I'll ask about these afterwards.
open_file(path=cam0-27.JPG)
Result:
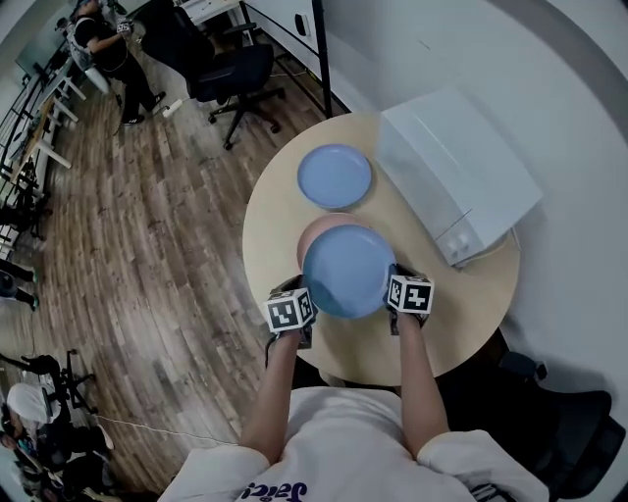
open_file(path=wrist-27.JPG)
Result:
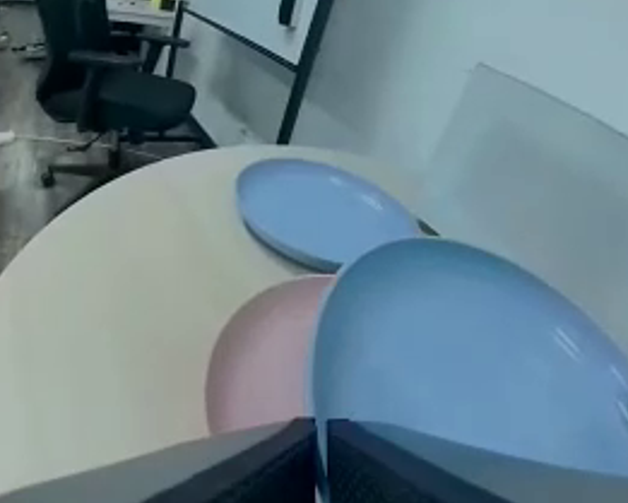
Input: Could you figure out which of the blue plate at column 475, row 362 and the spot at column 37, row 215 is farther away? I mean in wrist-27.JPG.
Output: The more distant is the spot at column 37, row 215.
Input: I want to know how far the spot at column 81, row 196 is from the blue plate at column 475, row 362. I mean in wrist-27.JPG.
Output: Around 1558 millimeters, point to point.
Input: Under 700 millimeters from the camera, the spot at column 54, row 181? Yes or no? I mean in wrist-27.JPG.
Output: No
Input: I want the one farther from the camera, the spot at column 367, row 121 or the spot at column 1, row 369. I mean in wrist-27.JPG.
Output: The spot at column 367, row 121, it's more distant.
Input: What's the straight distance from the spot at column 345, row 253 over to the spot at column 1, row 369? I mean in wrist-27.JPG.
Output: Approximately 347 millimeters.
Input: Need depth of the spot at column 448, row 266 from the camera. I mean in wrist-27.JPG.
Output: 202 millimeters, roughly.
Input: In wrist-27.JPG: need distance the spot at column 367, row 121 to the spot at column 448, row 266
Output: I'd say 1035 millimeters.
